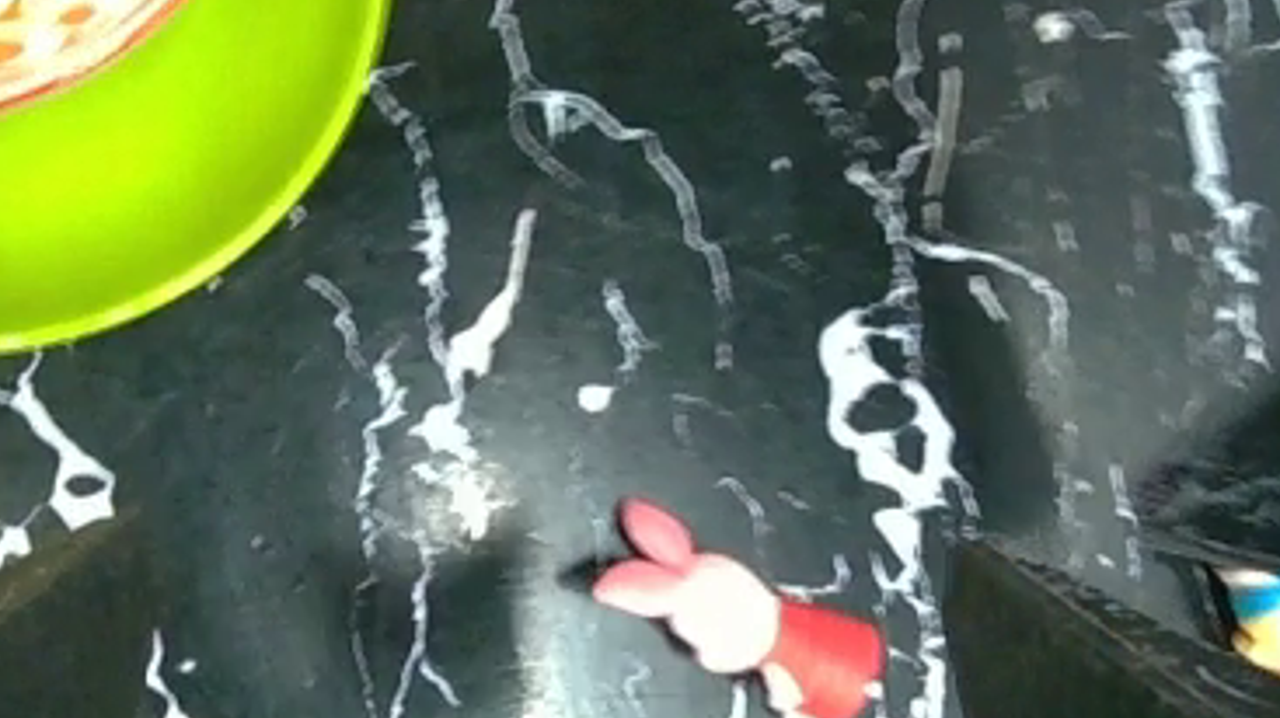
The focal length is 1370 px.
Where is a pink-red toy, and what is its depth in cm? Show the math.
Location: (817, 653)
Edge pixels: (626, 562), (870, 696)
Apparent span = √((870 - 626)² + (696 - 562)²) = 278 px
True span ≈ 5.3 cm
Distance = focal length · true span / apparent span = 1370 · 5.3 / 278 = 26.1 cm
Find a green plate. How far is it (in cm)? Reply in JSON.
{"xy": [33, 224], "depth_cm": 24.1}
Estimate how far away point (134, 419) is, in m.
0.249
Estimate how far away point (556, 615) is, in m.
0.265
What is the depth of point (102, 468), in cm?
24.7
